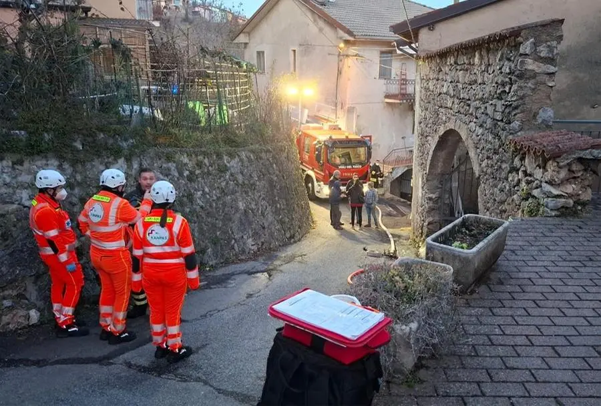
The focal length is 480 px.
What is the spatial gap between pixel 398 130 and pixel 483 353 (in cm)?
2288

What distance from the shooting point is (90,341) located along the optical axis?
5.00 m

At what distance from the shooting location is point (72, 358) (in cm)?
465

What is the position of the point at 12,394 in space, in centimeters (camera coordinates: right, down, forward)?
(-245, 163, 405)

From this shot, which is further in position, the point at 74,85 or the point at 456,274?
the point at 74,85

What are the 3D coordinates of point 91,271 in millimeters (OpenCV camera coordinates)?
(-2630, 862, 5988)

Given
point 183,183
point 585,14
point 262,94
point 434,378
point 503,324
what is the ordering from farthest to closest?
point 262,94 > point 585,14 > point 183,183 > point 503,324 > point 434,378

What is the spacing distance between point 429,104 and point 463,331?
8662 millimetres

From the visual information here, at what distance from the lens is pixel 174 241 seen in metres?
4.41

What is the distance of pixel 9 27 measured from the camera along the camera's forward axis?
276 inches

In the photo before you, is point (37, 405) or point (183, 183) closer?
point (37, 405)

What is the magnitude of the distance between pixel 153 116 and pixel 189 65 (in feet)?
4.27

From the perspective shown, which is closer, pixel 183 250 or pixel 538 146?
pixel 183 250

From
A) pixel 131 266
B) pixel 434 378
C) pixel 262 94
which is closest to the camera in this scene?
pixel 434 378

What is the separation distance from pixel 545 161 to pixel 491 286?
9.23 feet

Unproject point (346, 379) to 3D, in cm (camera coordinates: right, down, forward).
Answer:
(26, 100, 268)

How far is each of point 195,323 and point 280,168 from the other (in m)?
5.97

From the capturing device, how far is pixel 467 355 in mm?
3729

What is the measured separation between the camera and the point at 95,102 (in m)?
7.29

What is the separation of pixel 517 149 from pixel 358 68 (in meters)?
17.1

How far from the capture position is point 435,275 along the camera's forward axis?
13.0 feet

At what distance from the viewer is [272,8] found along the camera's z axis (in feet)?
83.9

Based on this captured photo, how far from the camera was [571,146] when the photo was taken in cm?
659
